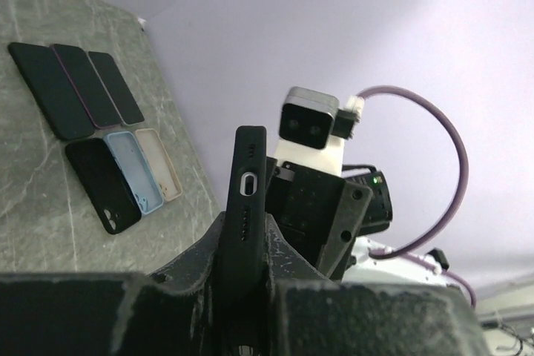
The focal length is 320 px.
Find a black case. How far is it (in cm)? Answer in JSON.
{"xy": [88, 153], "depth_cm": 49.0}
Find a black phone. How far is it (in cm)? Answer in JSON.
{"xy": [38, 66], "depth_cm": 46.0}
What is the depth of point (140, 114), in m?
0.65
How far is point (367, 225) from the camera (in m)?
0.33
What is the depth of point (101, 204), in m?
0.48
